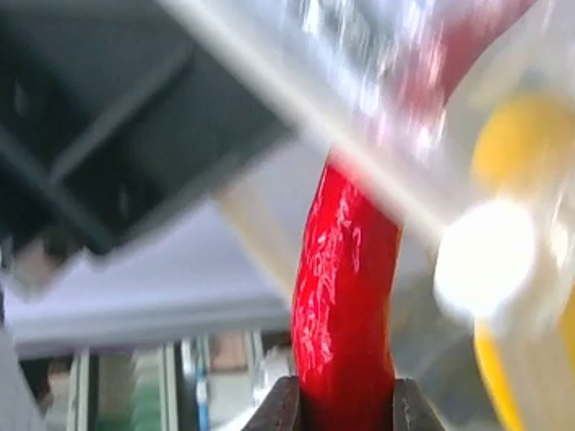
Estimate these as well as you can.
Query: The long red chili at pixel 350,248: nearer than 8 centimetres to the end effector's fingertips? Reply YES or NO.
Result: YES
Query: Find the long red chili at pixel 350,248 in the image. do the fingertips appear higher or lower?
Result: lower
